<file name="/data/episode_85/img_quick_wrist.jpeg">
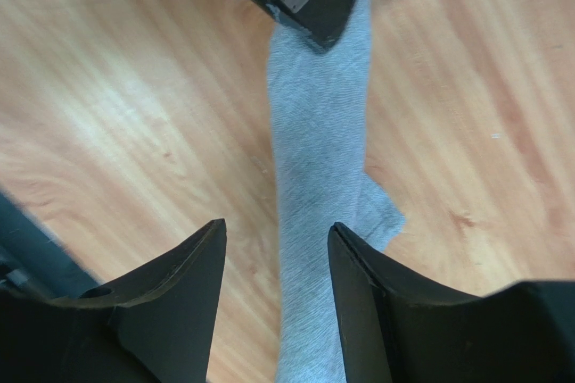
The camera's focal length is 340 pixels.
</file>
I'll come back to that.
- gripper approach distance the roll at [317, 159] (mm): 39
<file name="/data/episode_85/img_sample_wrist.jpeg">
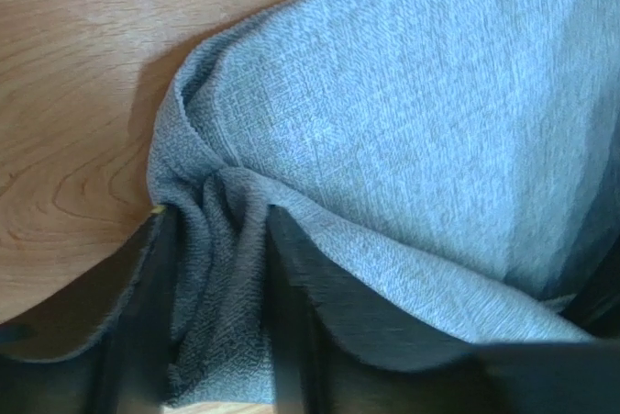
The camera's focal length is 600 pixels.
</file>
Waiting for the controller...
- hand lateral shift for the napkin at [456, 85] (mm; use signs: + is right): 72
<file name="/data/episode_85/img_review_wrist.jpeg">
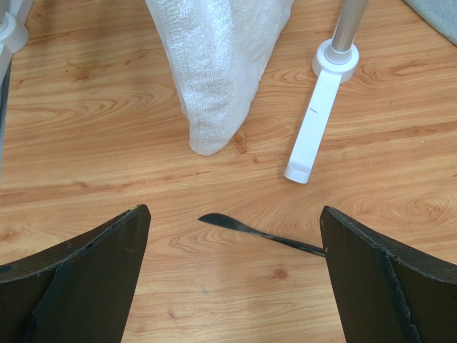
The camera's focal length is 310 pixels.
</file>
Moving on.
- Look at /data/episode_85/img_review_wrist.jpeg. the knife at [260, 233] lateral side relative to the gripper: right
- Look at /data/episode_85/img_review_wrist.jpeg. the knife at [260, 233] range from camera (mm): 370
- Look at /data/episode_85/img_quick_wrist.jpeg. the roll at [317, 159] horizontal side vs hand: right
